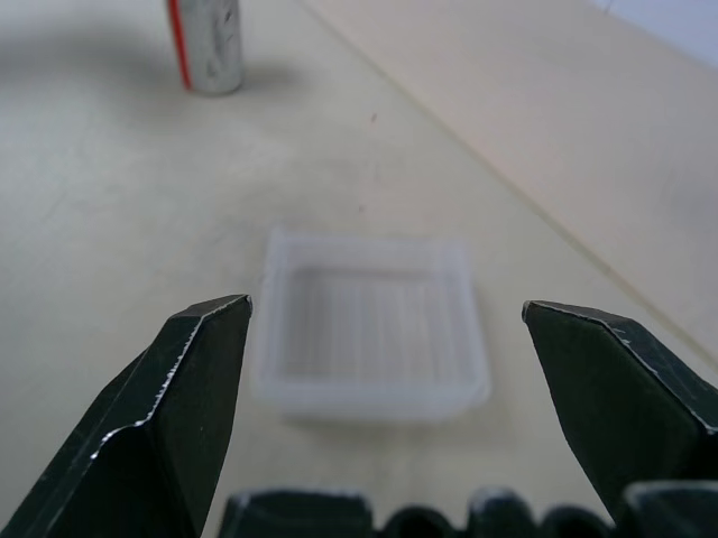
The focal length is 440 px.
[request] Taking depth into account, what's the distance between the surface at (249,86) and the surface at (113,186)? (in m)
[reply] 0.153 m
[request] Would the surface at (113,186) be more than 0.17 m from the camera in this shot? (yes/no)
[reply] yes
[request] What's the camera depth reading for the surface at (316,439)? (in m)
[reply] 0.197 m
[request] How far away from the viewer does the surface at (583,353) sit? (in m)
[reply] 0.079 m
